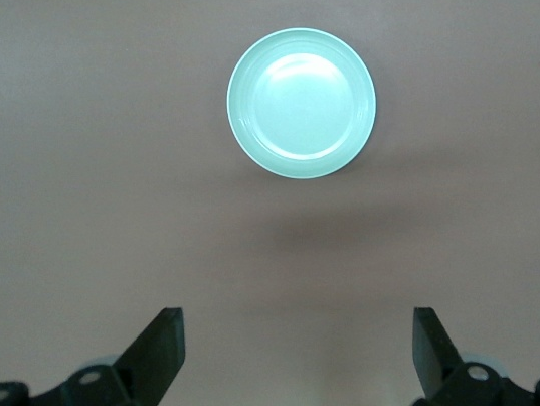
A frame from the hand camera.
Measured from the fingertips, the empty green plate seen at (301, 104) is 15.7 in away.
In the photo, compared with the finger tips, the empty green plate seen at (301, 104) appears higher.
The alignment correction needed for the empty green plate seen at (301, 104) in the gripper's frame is 0.8 in left and 4.6 in up.
